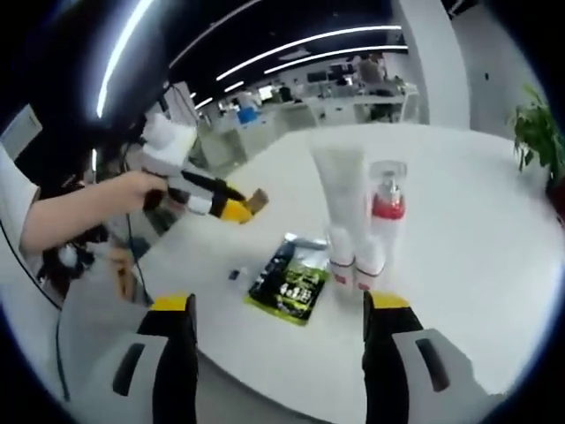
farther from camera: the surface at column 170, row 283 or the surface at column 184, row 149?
the surface at column 170, row 283
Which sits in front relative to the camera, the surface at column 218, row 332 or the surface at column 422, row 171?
the surface at column 218, row 332
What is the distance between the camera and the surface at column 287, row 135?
about 116.2 cm
